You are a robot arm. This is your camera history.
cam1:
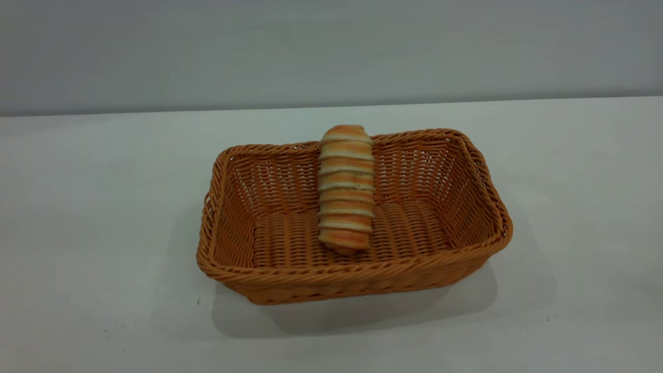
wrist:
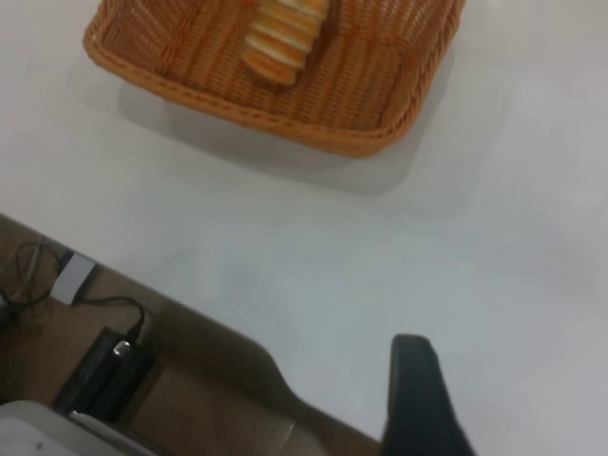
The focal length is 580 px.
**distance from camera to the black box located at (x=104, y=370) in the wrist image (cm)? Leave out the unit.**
126.7

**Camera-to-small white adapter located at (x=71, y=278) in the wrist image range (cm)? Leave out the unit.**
140.7

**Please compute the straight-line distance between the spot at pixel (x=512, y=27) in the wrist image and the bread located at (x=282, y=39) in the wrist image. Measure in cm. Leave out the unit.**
23.5

